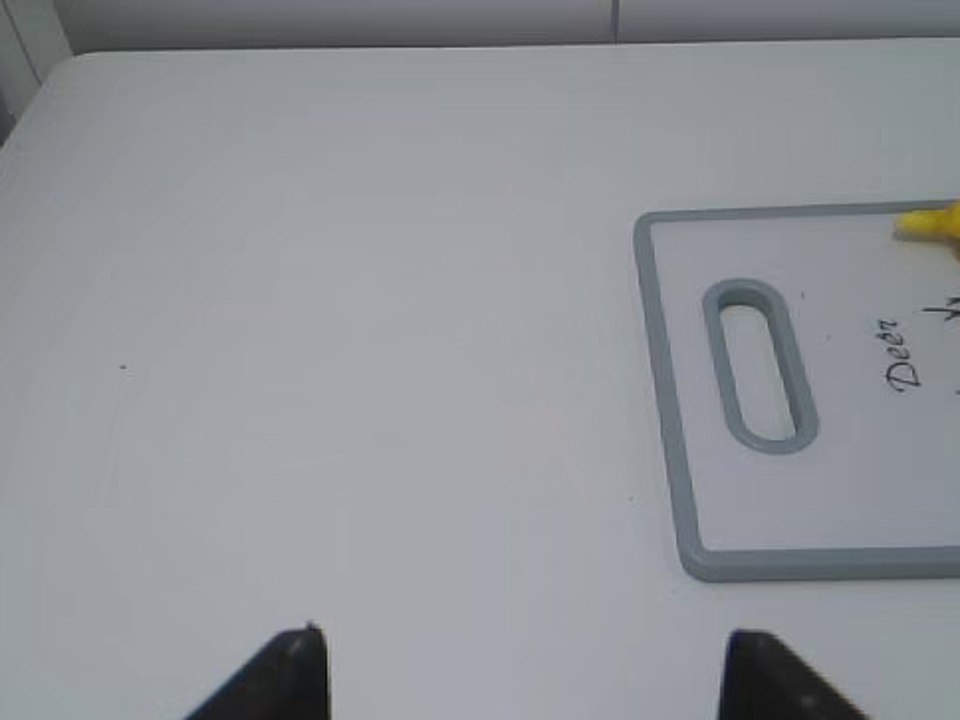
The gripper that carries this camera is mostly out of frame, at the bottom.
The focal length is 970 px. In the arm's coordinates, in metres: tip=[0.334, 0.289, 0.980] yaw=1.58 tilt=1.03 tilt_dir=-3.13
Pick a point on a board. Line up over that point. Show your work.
Board: pixel (921, 435)
Where the gripper would land: below the image
Gap right in the image ≈ 0.175 m
Gap up in the image ≈ 0.221 m
Image right, in the arm's axes = (cos(yaw), sin(yaw)) = (cos(1.58), sin(1.58)) = (-0.009, 1.000)
Image up, in the arm's axes = (-sin(yaw), cos(yaw)) = (-1.000, -0.009)
Move = gap right · image right + gap up · image up = 0.175 · (-0.009, 1.000) + 0.221 · (-1.000, -0.009) = (-0.223, 0.173) m
Goal = tip + move = (0.334, 0.289) + (-0.223, 0.173) = (0.111, 0.462) m
Length of the move = √((-0.223)² + 0.173²) = 0.282 m
Lined up before moving (within 0.02 m)? 0.282 ≥ 0.02, so no
